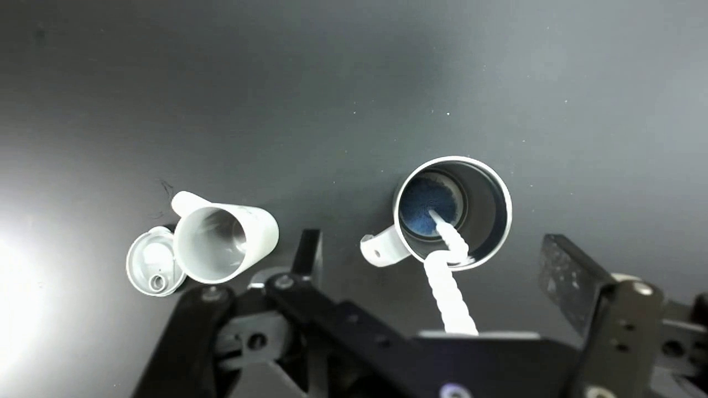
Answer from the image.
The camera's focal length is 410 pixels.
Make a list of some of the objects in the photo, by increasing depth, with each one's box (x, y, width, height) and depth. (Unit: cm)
small white cup: [171, 191, 108, 93], 50.8 cm
white plastic lid: [126, 227, 60, 70], 55.8 cm

